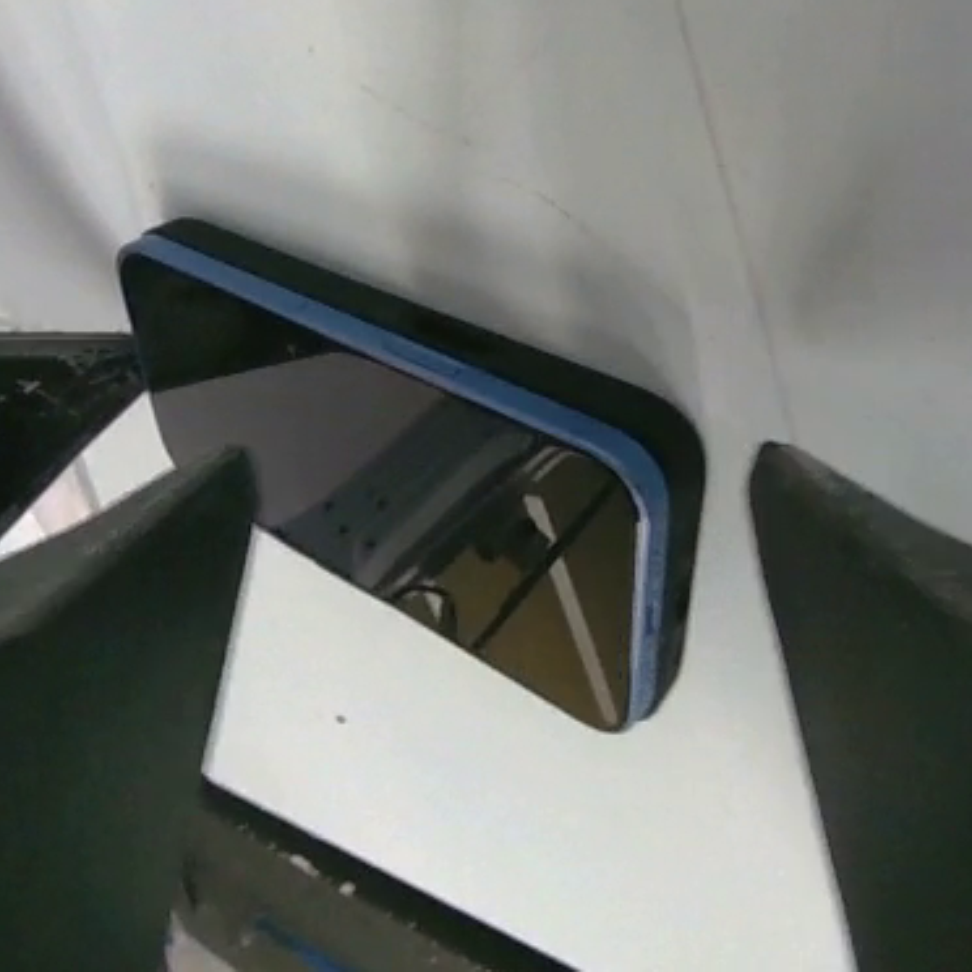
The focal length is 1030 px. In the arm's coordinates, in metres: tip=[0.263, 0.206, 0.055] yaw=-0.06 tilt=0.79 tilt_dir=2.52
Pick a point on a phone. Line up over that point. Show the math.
Phone: pixel (492, 487)
Going straight down, the gripper lands at: (655, 361)
Offset right in the picture ≈ -0.023 m
Offset up in the picture ≈ -0.029 m
Picture right, in the arm's axes = (cos(yaw), sin(yaw)) = (cos(-0.06), sin(-0.06)) = (0.998, -0.060)
Picture up, in the arm's axes = (-sin(yaw), cos(yaw)) = (0.060, 0.998)
Move = offset right · picture right + offset up · picture up = -0.023 · (0.998, -0.060) + (-0.029) · (0.060, 0.998) = (-0.025, -0.028) m
Goal = tip + move = (0.263, 0.206) + (-0.025, -0.028) = (0.238, 0.178) m
Distance to move = √((-0.025)² + (-0.028)²) = 0.038 m
Lined up before moving (within 0.02 m)? 0.038 ≥ 0.02, so no
